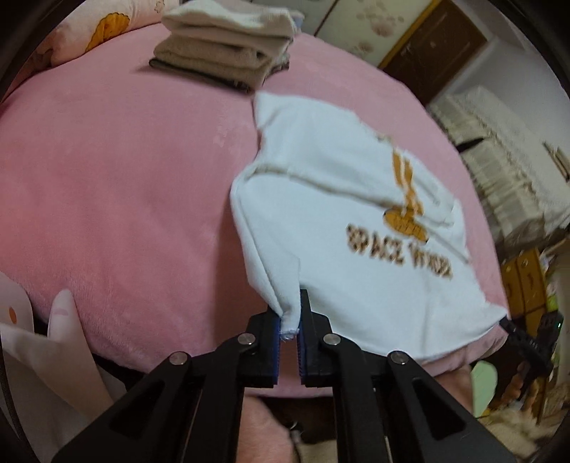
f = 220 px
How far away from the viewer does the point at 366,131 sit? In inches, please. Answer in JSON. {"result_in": 14.3}
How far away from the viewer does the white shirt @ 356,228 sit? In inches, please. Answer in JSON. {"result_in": 9.8}
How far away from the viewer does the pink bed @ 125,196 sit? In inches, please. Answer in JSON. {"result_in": 6.0}
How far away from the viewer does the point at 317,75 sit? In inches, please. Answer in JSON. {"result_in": 18.4}
